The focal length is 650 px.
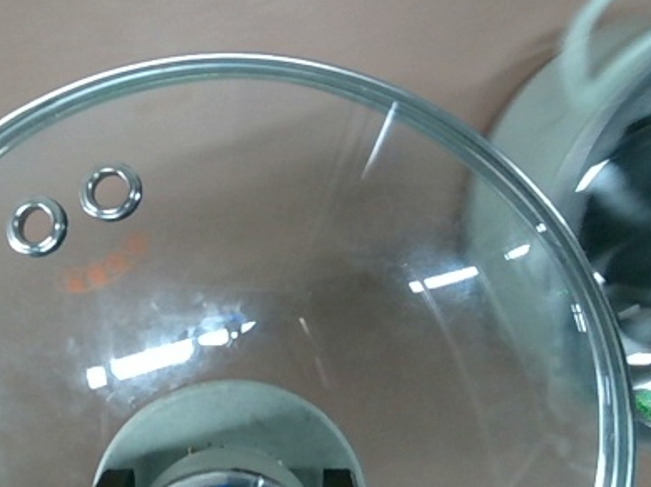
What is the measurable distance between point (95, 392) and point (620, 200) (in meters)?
0.35

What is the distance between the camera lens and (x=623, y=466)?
21.9 cm

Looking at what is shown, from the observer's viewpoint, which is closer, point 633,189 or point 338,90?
point 338,90

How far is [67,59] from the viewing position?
40.1cm

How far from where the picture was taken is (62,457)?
21.1 cm

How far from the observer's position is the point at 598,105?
0.32 meters

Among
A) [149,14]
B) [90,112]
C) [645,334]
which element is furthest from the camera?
[645,334]

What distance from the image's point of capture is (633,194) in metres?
0.43

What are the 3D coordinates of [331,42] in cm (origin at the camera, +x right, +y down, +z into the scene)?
(0.3, -12.8, 41.6)

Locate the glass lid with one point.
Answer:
(227, 286)

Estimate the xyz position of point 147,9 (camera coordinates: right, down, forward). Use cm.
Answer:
(-11.2, -14.7, 40.0)

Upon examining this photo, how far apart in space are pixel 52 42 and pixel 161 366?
276 millimetres

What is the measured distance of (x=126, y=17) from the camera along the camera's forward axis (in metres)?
0.40

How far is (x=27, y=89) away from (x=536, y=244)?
1.098 ft

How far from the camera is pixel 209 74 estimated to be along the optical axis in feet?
0.67

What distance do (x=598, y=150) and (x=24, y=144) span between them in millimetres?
252

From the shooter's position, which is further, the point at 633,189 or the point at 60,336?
the point at 633,189

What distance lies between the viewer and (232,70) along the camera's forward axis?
0.671 feet
